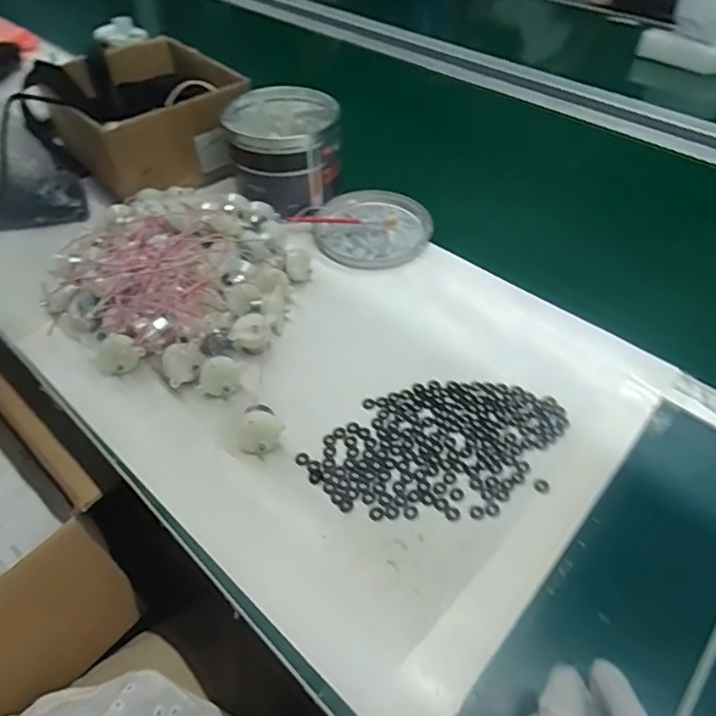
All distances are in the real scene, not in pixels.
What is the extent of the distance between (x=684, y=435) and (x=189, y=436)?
0.39m

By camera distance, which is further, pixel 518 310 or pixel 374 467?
pixel 518 310

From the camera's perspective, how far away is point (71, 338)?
1.585ft

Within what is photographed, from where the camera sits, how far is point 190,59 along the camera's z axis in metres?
0.73

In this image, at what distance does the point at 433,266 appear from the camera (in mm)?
558

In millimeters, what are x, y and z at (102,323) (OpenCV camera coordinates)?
(-224, -30, 464)

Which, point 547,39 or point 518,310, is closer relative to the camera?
point 518,310

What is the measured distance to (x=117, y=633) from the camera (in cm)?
48.1

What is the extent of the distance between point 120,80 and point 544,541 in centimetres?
72.6

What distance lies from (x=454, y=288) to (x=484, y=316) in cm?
4.8

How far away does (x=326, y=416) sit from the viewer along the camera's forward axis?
0.43 metres

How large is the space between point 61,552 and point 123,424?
0.369ft

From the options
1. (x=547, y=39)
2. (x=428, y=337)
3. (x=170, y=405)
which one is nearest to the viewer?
(x=170, y=405)

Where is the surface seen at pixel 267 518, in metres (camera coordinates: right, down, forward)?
(-0.064, 0.113, 0.373)

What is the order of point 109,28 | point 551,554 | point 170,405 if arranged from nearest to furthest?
point 551,554
point 170,405
point 109,28

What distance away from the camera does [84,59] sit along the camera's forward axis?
0.66 metres

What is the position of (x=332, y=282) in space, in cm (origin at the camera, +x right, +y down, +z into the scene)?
(-2.7, -7.8, 54.6)

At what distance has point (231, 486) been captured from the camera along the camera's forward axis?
394 mm

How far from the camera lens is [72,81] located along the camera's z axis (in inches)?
25.25

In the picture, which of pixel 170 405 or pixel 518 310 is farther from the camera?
pixel 518 310

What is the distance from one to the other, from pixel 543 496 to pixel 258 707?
30.8cm

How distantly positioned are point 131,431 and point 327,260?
0.26 m

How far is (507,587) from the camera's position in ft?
1.13
